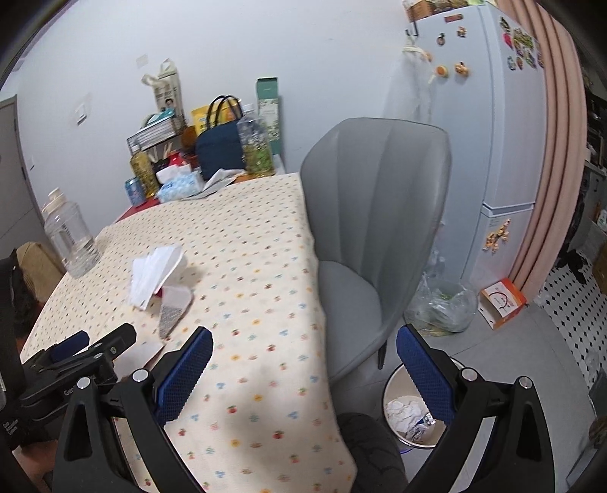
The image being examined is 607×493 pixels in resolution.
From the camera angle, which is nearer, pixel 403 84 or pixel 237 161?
pixel 237 161

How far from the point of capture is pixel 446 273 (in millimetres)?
1062

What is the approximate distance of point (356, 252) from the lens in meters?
0.707

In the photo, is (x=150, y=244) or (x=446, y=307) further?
(x=446, y=307)

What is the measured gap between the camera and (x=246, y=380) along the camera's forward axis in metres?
0.190

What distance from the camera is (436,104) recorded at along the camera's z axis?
75.6 centimetres

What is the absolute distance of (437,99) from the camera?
0.728 m

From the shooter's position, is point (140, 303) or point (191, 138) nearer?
point (140, 303)

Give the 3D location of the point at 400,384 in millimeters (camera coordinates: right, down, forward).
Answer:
(268, 342, 536)

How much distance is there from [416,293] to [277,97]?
3.353ft

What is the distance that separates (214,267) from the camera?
0.334m

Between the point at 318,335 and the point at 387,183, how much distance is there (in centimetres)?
45.4

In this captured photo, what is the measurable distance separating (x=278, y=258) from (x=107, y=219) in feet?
4.496

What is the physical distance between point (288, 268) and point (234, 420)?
20.2 cm

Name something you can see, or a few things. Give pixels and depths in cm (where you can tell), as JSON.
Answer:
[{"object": "orange-and-white carton", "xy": [503, 303]}, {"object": "clear plastic bag", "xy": [444, 307]}, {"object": "floor", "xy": [365, 393], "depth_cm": 79.8}]

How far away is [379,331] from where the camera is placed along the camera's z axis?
543mm

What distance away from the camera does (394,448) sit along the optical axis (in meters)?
0.261

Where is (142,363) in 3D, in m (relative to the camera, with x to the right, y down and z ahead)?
(-0.187, 0.120, 0.202)
